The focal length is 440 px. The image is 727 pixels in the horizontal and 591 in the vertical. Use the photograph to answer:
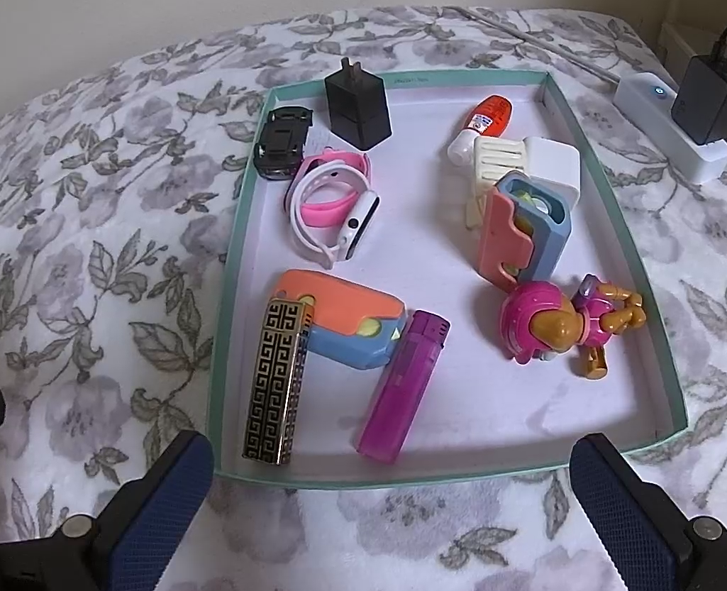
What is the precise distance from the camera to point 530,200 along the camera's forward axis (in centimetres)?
18.5

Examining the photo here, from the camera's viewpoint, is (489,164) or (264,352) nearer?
(264,352)

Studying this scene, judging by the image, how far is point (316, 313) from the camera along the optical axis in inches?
8.69

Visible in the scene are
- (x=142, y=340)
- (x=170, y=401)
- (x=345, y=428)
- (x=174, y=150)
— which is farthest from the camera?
(x=174, y=150)

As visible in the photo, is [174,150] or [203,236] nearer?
[203,236]

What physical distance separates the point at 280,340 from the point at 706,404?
0.780ft

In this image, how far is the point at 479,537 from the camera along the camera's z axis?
0.176 metres

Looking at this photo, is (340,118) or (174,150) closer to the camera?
(340,118)

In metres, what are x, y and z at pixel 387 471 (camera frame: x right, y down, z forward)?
(0.011, 0.084, 0.197)

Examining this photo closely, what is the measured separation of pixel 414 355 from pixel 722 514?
198 mm

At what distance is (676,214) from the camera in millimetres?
252

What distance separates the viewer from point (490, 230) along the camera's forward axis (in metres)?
0.207

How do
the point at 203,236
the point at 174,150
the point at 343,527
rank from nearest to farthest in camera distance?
the point at 343,527 < the point at 203,236 < the point at 174,150

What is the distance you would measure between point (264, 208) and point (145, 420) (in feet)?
0.519

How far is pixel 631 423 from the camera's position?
0.189 m

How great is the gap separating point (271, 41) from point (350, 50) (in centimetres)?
10.7

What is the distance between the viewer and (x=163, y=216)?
1.012 feet

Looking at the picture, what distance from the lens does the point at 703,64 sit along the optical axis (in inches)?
8.10

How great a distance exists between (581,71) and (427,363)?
0.338 meters

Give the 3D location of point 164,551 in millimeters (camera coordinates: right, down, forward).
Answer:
(-44, 55, 76)

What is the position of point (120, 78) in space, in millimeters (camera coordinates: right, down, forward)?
(-324, -286, 460)

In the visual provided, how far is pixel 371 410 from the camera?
213mm

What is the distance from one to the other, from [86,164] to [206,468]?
0.401 metres
